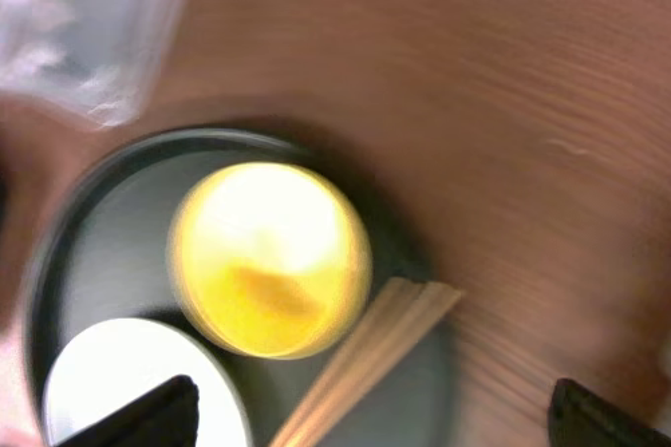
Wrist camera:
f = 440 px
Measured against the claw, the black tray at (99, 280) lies left.
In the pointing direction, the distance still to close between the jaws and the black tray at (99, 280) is 246 millimeters.
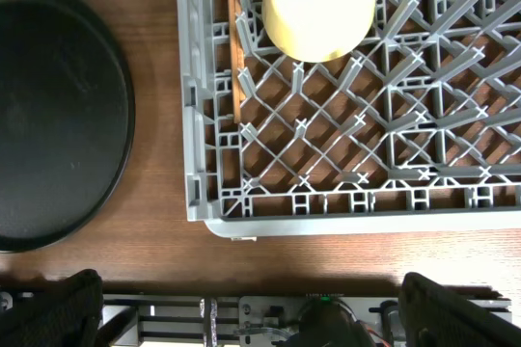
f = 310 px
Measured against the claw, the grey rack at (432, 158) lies right.
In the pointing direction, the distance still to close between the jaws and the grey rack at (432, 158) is 264 millimeters.
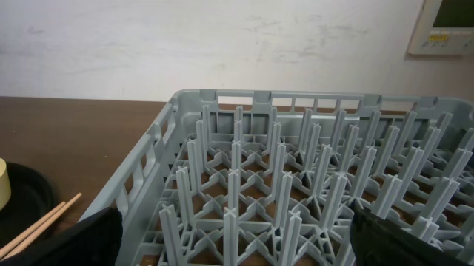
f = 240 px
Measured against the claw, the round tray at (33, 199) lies left.
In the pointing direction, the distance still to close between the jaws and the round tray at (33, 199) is 181 millimeters.
